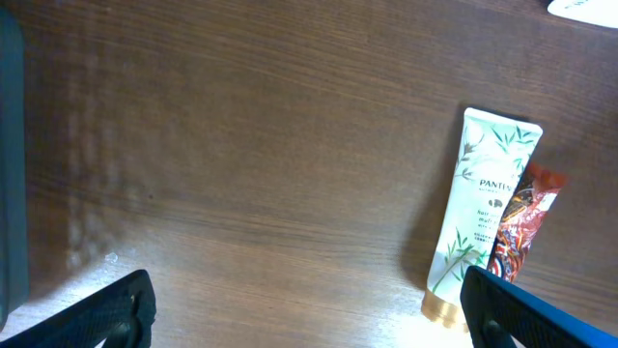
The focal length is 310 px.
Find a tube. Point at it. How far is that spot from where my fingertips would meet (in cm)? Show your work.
Where the fingertips would meet: at (307, 285), depth ≈ 9.5 cm
Tube: at (481, 217), depth ≈ 30.1 cm
Forward = object depth − fingertip depth = 30.1 − 9.5 = 20.6 cm
Right of the fingertips ≈ 16.6 cm
Down from the fingertips ≈ 0.8 cm
Total distance = √(forward² + right² + down²) = √(20.6² + 16.6² + 0.8²) = 26.5 cm
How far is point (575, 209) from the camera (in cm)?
33.3
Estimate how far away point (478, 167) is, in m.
0.299
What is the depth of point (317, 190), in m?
0.328
